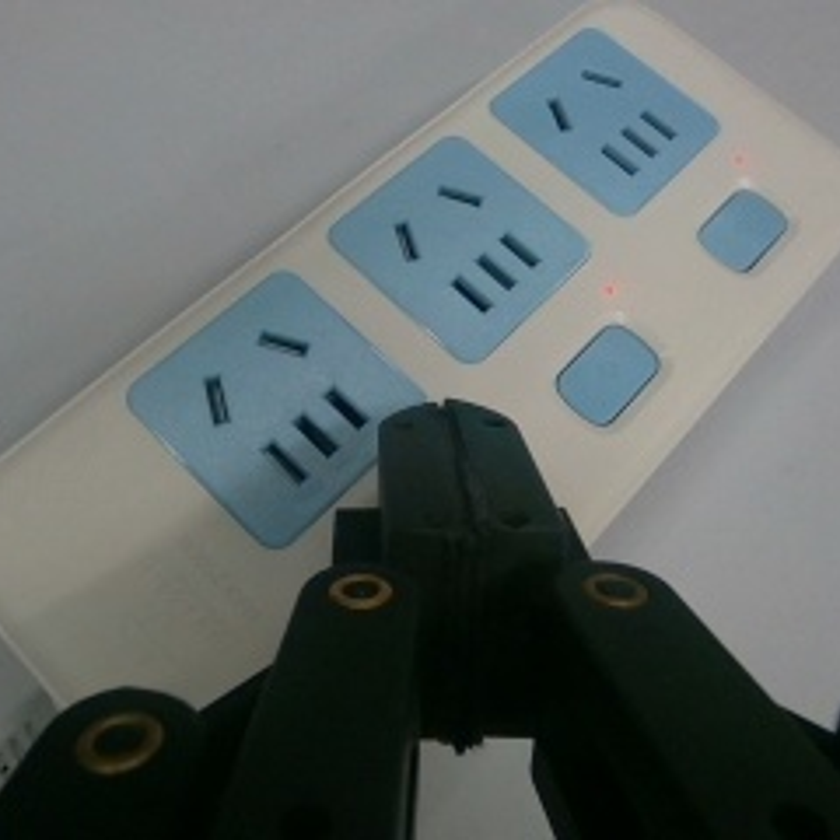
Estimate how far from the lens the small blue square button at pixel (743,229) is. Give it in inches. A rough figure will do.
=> I'd estimate 5 inches.
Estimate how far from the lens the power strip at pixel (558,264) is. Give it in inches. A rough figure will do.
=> I'd estimate 5 inches.
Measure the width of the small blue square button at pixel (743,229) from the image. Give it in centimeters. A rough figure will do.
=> Roughly 1 centimeter.
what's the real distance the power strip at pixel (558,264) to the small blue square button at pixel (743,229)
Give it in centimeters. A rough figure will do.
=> Around 4 centimeters, point to point.
